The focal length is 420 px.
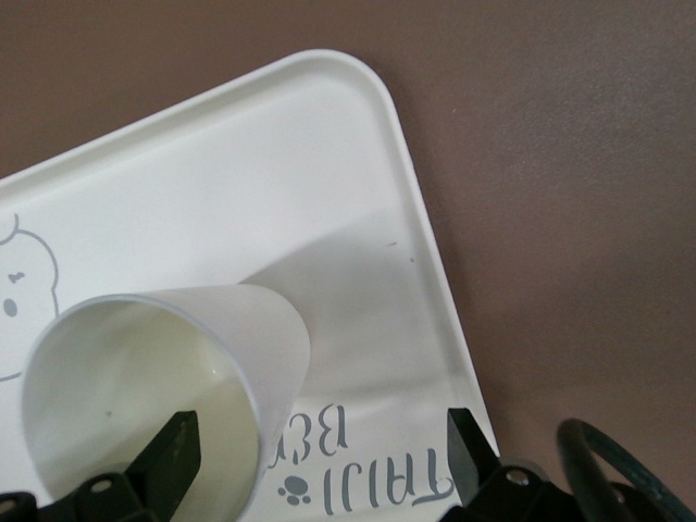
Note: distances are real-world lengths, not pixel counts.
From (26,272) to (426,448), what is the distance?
220mm

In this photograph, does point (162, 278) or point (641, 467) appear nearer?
point (641, 467)

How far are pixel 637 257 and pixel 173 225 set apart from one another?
0.661 ft

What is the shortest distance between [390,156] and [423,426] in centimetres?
11.9

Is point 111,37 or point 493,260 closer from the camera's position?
point 493,260

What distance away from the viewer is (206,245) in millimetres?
197

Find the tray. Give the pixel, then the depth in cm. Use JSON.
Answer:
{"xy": [216, 195], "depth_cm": 19.3}

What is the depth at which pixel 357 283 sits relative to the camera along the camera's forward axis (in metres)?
0.18

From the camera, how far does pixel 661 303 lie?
16.6cm

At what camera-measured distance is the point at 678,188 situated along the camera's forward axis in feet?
0.53

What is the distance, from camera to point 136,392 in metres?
0.16

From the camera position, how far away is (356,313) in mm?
187

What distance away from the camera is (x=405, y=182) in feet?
0.57

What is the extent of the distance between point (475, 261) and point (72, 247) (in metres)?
0.20

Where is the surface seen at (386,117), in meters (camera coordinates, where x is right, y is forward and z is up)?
(0.015, 0.170, 0.059)

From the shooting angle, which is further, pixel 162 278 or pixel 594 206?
pixel 162 278

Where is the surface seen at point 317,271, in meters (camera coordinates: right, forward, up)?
(-0.015, 0.188, -0.004)

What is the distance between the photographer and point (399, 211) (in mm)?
177
